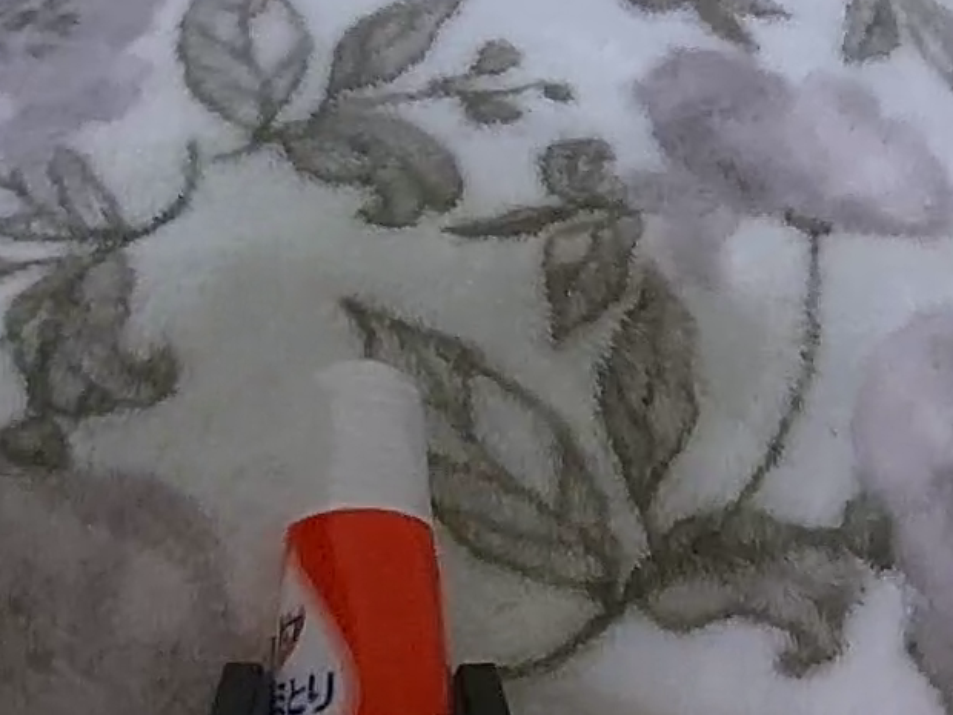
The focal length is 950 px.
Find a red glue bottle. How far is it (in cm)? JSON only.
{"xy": [360, 655], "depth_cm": 10.7}
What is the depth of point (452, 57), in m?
0.17
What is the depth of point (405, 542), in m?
0.12
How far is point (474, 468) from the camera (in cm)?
14.0
